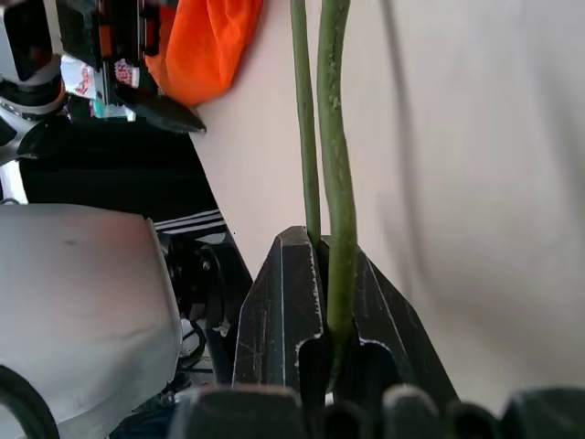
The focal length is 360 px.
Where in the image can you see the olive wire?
(330,165)

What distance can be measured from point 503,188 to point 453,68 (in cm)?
3.9

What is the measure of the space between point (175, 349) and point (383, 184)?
24.3 cm

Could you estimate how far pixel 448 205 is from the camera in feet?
0.372

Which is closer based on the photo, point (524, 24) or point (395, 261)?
point (524, 24)

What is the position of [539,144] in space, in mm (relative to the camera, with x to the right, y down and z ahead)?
(63, -18, 91)

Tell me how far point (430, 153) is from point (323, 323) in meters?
0.080

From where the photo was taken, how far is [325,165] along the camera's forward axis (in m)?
0.060

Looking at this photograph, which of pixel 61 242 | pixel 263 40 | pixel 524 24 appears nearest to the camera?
pixel 524 24

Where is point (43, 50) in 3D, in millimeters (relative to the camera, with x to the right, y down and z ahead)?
(-166, -111, 239)

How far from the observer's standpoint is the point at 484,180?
103 millimetres

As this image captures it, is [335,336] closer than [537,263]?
Yes

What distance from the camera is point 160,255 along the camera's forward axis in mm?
320

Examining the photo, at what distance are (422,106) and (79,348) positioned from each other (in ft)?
0.861

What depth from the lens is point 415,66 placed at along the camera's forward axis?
119mm

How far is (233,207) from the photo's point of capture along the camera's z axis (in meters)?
0.270

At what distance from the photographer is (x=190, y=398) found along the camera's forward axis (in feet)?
0.150

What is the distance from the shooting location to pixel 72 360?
0.242 m
